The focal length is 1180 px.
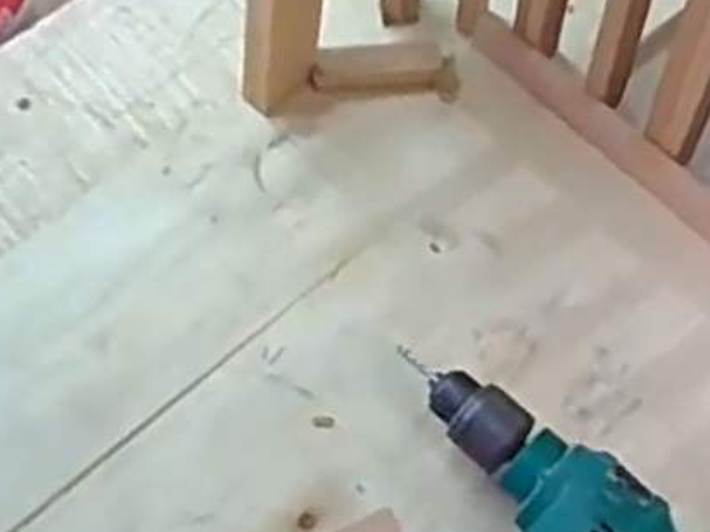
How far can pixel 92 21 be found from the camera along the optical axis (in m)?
0.856

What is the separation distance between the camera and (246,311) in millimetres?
739

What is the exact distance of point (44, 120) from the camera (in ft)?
2.681

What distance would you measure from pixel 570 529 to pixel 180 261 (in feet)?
0.998

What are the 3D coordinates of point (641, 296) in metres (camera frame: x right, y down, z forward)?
(0.180, 0.019, 0.738)

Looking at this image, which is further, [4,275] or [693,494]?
[4,275]

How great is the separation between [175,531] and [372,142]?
29.1cm

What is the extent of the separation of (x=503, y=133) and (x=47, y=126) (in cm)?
31.2

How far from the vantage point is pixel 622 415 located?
704 millimetres

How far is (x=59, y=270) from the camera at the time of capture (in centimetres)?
76.2

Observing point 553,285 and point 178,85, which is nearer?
point 553,285

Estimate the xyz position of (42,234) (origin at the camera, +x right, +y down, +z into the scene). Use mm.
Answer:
(-206, -21, 776)

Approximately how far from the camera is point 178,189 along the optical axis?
2.571 ft

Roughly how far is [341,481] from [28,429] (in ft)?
0.627

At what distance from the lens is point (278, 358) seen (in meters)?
0.724

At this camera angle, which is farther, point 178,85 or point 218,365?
point 178,85

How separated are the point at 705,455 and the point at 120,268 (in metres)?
0.382

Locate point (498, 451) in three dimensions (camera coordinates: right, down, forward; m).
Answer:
(0.078, 0.102, 0.639)

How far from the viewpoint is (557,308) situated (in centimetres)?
74.2

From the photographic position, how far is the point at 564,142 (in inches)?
31.03

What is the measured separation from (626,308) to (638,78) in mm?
175
